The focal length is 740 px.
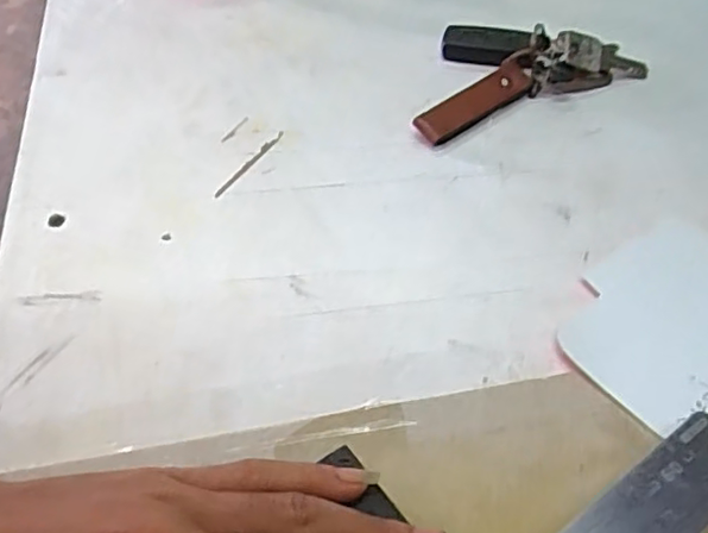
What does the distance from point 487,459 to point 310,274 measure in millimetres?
125

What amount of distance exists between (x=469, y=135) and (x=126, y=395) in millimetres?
231

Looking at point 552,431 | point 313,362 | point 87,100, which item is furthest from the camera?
point 87,100

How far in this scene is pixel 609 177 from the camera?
391mm

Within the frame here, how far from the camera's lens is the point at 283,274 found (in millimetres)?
358

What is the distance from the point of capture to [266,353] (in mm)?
323

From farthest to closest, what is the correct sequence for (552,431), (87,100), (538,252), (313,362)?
(87,100)
(538,252)
(313,362)
(552,431)

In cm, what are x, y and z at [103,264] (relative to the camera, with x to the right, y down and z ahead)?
(-12.5, -0.1, 36.8)

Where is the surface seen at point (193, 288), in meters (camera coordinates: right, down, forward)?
(-0.077, 0.011, 0.354)

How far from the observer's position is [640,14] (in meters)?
0.491

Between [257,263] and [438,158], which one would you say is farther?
[438,158]

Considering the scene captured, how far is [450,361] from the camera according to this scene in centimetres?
31.9

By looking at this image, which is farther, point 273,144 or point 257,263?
point 273,144

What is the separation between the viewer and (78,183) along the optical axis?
410mm

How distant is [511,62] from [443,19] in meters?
0.076

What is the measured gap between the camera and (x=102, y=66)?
0.493 meters

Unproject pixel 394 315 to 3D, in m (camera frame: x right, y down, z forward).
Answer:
(0.019, 0.023, 0.338)

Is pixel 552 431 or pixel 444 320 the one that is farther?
pixel 444 320

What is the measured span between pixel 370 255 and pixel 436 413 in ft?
0.318

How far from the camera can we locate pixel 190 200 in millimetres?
399

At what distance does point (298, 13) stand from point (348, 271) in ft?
0.805

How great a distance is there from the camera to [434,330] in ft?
1.084

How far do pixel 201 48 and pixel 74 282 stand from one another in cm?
21.0
